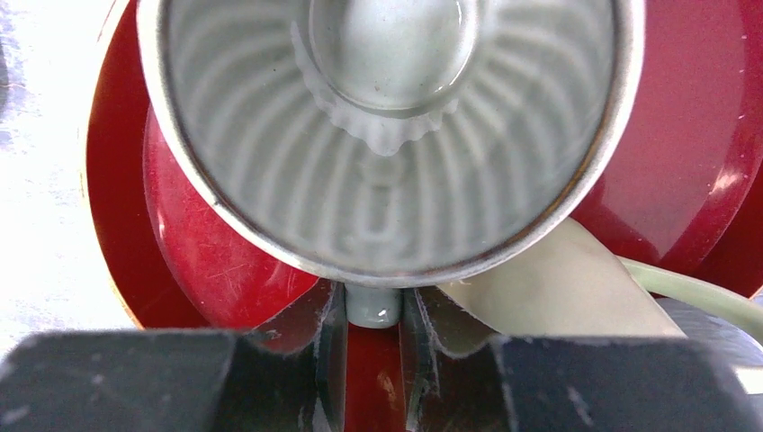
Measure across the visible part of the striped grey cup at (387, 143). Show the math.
Actual span ≈ 9.3 cm
Edge pixels: (168, 143), (615, 143)
Span in the image = 615 − 168 = 447 px
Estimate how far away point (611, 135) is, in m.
0.079
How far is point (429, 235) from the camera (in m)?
0.105
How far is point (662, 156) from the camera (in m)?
0.176
